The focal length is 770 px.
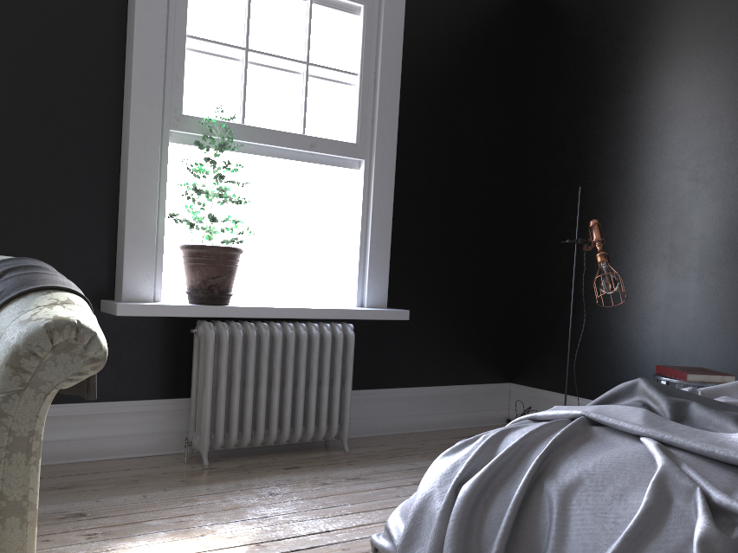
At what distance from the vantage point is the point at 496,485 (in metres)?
2.48

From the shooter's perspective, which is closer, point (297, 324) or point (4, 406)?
point (4, 406)

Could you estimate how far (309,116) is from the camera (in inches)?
194

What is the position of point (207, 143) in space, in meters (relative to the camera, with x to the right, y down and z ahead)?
(-0.96, -0.79, 4.56)

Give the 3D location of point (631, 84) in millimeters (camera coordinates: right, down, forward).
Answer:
(1816, -1328, 5431)

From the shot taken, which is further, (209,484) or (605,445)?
(209,484)

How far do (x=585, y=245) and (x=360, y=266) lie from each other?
144 cm

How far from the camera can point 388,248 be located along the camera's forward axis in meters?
5.27

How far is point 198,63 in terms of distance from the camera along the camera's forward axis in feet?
14.7

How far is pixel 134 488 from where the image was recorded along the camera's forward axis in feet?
12.4

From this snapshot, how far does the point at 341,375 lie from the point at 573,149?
8.17 ft

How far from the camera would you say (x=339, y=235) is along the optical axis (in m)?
5.53

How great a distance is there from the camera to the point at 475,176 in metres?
5.90

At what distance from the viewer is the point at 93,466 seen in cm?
413

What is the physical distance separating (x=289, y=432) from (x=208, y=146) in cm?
175

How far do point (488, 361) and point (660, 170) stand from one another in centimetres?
190

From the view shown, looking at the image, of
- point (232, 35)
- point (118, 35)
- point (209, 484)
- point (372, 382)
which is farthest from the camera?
point (372, 382)

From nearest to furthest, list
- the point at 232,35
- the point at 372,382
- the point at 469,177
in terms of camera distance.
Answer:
the point at 232,35
the point at 372,382
the point at 469,177

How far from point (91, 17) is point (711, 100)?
376cm

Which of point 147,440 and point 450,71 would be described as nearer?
point 147,440

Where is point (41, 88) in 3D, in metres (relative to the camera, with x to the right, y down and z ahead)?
(-1.75, -1.00, 4.06)

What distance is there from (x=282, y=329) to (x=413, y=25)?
241 cm

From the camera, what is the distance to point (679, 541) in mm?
2003
